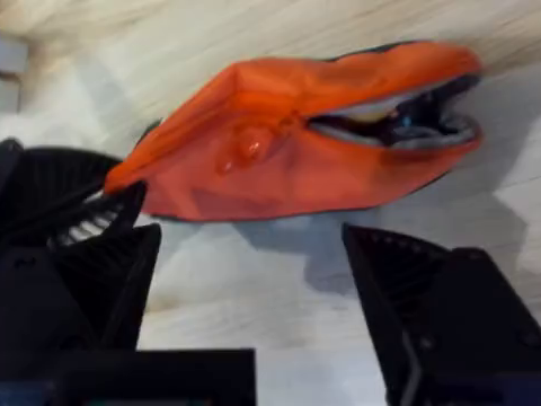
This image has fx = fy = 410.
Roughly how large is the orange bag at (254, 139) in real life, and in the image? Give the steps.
Real size ≈ 17.4 cm
Endpoints: (131, 153), (461, 117)
Size in the image = √((461 - 131)² + (153 - 117)²) = 332 px
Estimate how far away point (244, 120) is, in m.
0.206
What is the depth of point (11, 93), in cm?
38.1
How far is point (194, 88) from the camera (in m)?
0.312
